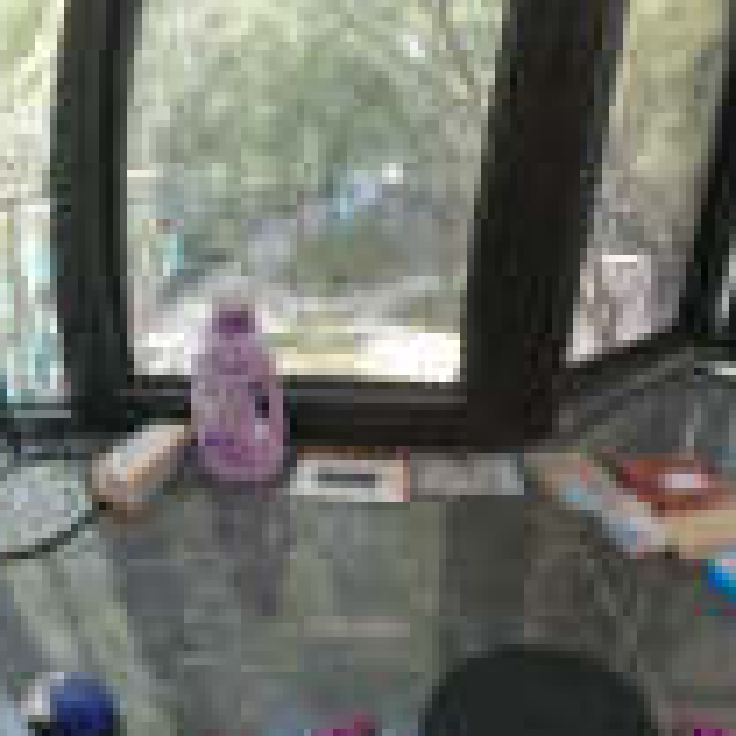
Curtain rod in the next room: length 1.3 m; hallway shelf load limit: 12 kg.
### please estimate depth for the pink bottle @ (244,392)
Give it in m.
0.797

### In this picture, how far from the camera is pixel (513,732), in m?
0.458

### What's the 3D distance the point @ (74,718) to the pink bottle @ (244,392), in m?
0.455

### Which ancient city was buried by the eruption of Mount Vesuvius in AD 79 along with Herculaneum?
Pompeii

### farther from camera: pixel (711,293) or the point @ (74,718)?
pixel (711,293)

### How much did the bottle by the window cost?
The photo doesn't show what the bottle cost, so I can't tell.

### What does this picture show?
It shows a dark, shiny stone-like surface by a window, with a purple bottle and several small boxes on it.

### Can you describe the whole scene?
A dark, glossy surface runs along a dark-framed window, with trees and paths visible outside. A light purple bottle with a handle stands near the glass, with small boxes and flat items on either side. Along the bottom edge are a large dark rounded shape, a blue and pale object, and bits of bright pink.

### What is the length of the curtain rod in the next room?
1.3 m

